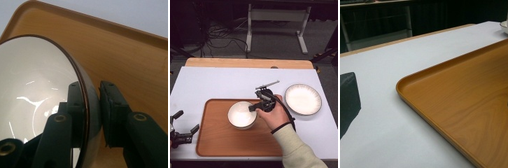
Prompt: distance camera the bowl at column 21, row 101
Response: About 13.8cm.

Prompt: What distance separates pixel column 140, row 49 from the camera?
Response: Maybe 18.2cm.

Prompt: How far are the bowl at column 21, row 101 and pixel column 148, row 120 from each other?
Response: I get 11.2cm.

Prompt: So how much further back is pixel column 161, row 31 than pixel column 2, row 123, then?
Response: Estimated 4.2cm.

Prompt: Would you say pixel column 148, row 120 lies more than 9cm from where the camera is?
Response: no

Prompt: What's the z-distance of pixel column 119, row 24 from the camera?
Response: It's roughly 18.6cm from the lens.

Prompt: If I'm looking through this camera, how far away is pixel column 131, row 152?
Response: Looks like 6.3cm.

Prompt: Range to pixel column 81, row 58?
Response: Pixel column 81, row 58 sits about 20.7cm away.

